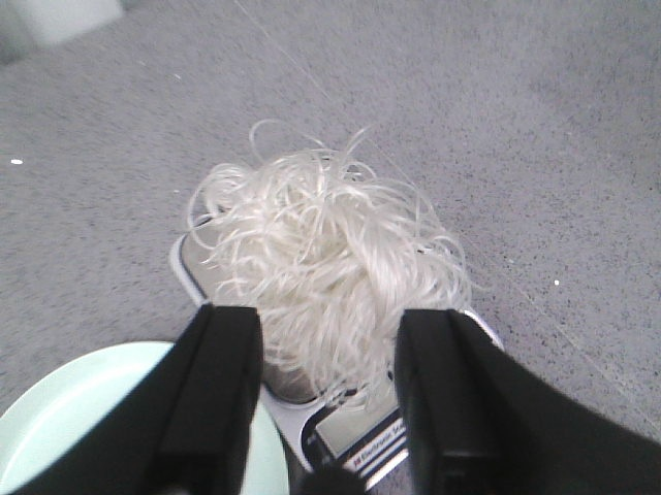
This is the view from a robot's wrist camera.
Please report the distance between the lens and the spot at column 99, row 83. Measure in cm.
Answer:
45.2 cm
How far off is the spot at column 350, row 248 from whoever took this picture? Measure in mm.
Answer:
277 mm
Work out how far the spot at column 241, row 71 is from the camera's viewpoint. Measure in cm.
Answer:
46.5 cm
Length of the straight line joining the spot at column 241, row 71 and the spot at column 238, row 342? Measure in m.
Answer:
0.408 m
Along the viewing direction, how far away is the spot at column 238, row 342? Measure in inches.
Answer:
3.8 in
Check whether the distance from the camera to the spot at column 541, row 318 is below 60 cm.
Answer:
yep
